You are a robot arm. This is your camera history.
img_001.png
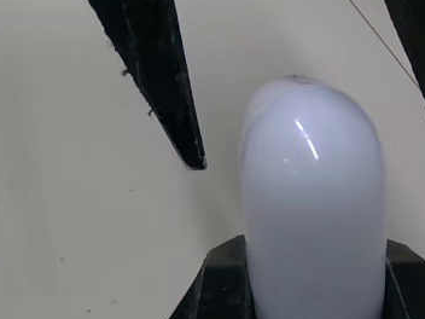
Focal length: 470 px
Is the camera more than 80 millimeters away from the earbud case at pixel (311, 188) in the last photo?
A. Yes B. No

B.

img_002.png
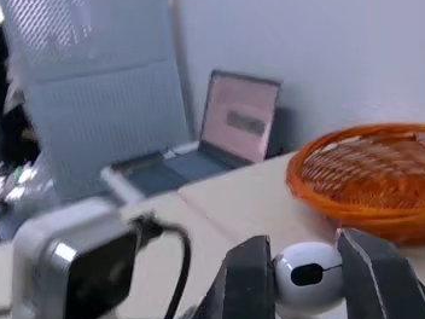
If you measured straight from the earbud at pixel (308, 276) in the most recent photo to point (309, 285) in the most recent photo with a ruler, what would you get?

2 millimeters

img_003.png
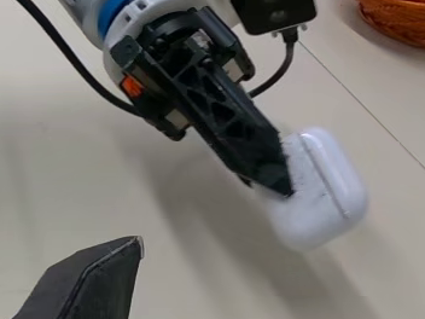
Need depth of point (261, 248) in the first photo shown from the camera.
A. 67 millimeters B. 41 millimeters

A.

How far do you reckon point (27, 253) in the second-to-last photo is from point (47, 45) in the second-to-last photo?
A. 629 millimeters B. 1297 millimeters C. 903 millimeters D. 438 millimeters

B.

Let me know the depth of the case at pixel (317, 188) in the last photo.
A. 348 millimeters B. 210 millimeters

B.

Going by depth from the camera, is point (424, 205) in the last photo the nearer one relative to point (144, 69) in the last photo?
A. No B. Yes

A.

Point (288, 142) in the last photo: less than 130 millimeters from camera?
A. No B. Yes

A.

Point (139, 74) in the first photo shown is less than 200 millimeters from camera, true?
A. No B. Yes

B.

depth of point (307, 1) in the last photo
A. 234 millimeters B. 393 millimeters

A.

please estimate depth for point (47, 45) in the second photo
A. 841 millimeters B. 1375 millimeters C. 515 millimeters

B.

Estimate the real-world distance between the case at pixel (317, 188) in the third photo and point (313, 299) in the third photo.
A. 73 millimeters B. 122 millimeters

A.

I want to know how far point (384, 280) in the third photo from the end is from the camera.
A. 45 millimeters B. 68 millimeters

B.

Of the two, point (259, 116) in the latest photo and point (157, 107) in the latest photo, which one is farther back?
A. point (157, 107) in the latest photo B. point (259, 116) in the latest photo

A.

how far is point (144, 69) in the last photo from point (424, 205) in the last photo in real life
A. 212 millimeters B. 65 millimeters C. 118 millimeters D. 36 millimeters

A.

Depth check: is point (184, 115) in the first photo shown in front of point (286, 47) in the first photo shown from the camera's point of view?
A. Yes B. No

A.

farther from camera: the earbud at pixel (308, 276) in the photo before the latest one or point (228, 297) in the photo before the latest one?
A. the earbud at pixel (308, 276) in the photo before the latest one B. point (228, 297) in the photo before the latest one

A.

